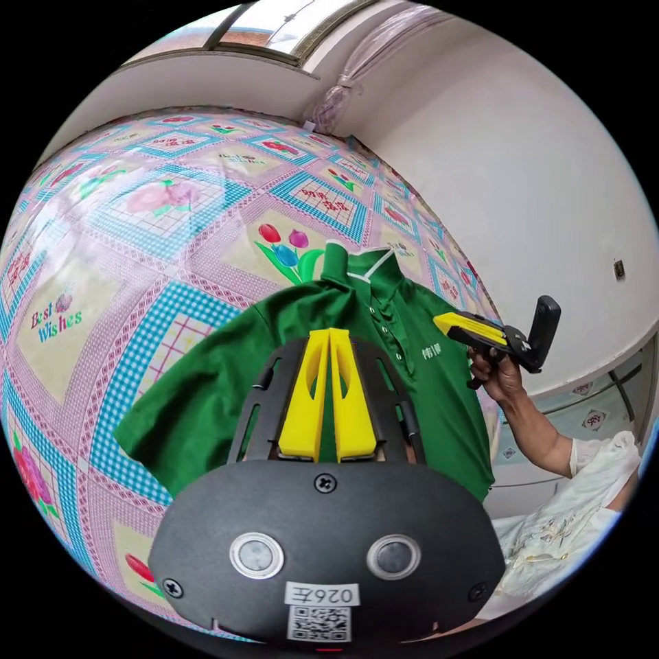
**Question:** how far away is pixel (x=173, y=435) from the camera in this shot
Use a full sentence.
**Answer:** Relative to the camera, pixel (x=173, y=435) sits at a depth of 14.8 cm.

**Question:** Estimate the distance between the camera and pixel (x=364, y=235). Tell me briefly.
**Answer:** The z-distance from the camera to pixel (x=364, y=235) is 50.0 cm.

**Question:** At what distance from the camera does pixel (x=315, y=213) appear? Tell me briefly.
**Answer:** Pixel (x=315, y=213) is at a depth of 42.1 cm.

